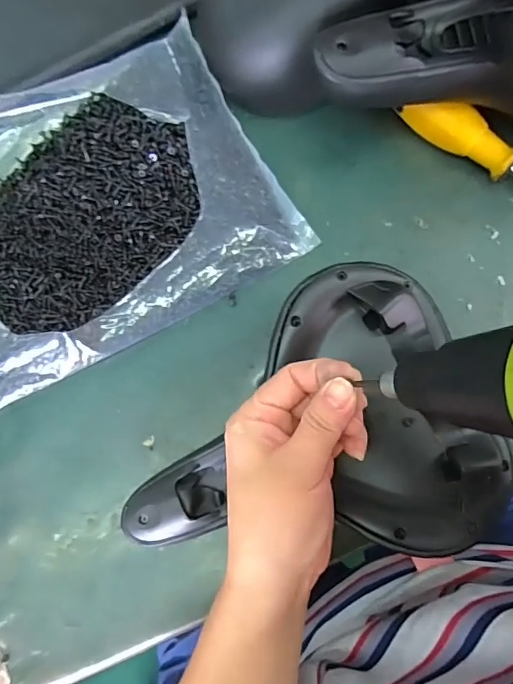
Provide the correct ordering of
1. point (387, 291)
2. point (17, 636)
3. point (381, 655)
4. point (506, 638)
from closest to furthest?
point (506, 638) → point (381, 655) → point (387, 291) → point (17, 636)

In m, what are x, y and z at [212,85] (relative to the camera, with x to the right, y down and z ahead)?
(-0.036, -0.207, 0.415)

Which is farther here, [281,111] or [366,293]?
[281,111]

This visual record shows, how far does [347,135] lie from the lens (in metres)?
0.408

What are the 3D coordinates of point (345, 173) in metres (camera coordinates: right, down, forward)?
(0.071, -0.133, 0.403)

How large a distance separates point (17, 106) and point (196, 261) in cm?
20.5

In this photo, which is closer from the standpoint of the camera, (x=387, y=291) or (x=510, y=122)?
(x=387, y=291)

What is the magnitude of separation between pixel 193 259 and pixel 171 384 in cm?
10.1

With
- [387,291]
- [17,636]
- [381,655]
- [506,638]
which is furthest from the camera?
[17,636]

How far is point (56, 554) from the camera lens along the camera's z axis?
1.193 ft

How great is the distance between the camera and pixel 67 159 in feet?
1.356

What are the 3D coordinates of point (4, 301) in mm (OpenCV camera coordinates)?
(-204, -30, 391)

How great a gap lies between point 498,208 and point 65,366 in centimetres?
36.0

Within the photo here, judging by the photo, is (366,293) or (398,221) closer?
(366,293)

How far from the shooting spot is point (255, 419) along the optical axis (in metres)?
0.254

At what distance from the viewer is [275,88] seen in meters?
0.398

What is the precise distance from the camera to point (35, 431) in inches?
15.46

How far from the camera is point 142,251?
0.398 meters

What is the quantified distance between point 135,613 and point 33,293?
26.5 cm

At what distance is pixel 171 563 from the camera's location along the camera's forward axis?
0.353 meters

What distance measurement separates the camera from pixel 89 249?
0.403m

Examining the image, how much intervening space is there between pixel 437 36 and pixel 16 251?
0.346 metres

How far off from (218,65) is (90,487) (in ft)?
1.147
